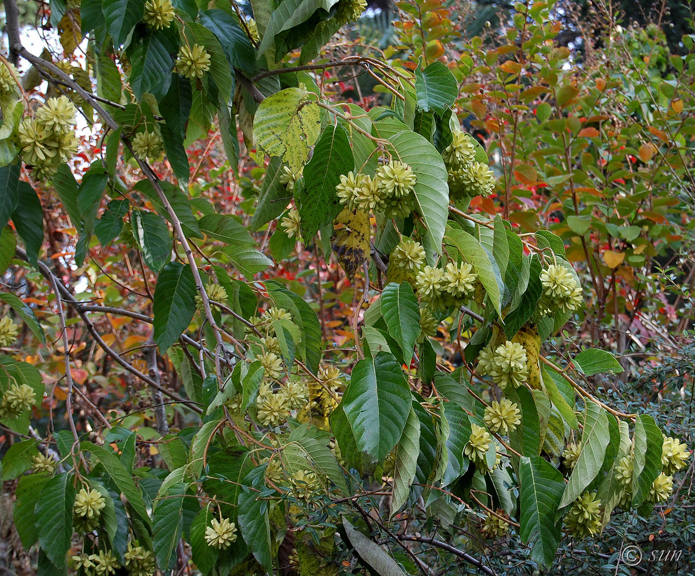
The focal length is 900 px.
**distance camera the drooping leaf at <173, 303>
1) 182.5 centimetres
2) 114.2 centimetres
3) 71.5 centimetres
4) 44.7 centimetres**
2

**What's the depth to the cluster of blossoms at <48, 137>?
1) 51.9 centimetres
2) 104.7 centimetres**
2

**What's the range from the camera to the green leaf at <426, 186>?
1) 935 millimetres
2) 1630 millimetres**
1

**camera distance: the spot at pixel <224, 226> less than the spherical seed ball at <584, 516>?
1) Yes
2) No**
2

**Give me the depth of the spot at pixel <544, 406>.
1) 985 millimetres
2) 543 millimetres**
1

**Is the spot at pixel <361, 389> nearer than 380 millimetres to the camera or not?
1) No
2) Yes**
1

